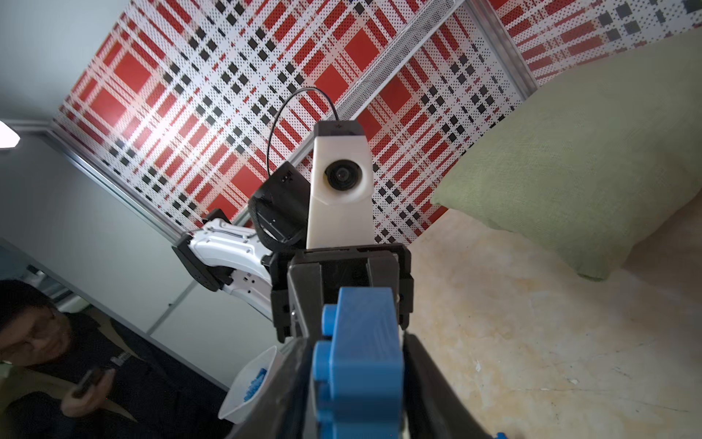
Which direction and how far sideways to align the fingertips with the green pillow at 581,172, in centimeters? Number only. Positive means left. -28.4
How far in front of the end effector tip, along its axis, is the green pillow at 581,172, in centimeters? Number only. 23.8
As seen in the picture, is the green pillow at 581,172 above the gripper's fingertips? yes
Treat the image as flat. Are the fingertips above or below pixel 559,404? above
